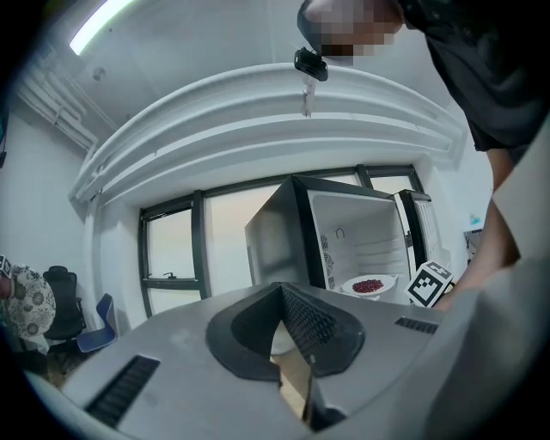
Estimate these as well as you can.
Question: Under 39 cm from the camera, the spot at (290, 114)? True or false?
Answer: false

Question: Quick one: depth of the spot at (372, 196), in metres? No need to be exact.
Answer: 0.26

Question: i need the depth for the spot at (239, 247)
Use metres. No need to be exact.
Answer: 1.12

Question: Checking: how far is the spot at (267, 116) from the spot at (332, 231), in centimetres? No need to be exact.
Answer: 84

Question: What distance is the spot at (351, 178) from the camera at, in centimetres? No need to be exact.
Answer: 121

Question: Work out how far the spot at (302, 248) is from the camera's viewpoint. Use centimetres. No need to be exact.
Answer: 15

